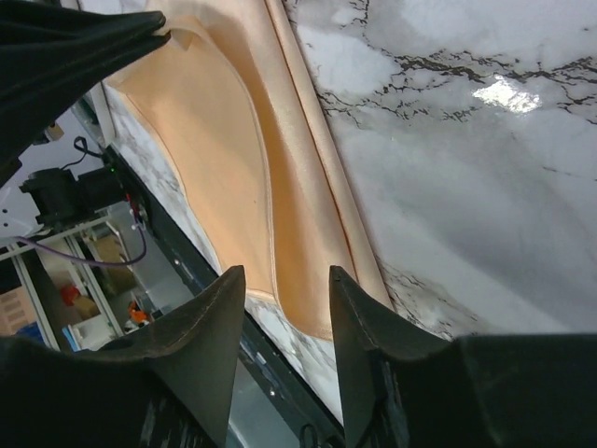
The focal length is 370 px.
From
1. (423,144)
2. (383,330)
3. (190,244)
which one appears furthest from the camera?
(190,244)

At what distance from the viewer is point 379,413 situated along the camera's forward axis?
0.197 feet

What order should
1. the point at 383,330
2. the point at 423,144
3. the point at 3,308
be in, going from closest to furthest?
the point at 383,330 → the point at 423,144 → the point at 3,308

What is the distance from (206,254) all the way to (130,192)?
0.818 feet

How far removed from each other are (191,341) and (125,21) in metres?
0.17

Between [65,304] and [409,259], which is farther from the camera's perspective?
[65,304]

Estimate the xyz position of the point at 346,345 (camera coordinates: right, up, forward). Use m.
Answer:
(0.012, -0.031, 0.095)

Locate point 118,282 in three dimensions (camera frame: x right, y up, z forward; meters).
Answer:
(-1.276, -0.393, 2.537)

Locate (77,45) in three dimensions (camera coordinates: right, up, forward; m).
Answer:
(-0.097, 0.079, 0.157)

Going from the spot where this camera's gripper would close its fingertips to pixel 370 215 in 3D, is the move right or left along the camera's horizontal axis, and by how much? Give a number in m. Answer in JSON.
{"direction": "right", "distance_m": 0.040}

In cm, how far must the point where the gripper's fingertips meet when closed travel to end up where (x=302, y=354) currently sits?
20.1

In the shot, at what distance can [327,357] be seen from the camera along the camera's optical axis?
28.8 centimetres

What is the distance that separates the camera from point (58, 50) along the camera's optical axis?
6.06 inches

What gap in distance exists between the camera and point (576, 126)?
0.329ft

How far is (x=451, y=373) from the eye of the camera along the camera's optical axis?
3.8 cm

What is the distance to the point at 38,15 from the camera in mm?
174

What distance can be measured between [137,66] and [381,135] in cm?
24.9

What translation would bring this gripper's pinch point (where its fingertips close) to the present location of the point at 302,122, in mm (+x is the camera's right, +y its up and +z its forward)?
(7, 70, 31)

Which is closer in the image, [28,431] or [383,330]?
[28,431]

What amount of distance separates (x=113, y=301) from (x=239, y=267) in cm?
259.5

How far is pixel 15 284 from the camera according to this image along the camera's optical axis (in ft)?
7.78

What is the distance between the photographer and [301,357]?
33.1 cm

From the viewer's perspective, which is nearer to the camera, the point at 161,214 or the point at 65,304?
the point at 161,214

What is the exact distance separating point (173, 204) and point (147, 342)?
1.328 feet

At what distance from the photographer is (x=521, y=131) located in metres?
0.11

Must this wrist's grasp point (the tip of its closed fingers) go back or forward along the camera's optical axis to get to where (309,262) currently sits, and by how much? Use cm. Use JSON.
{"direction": "forward", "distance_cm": 6.6}

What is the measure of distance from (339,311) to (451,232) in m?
0.07
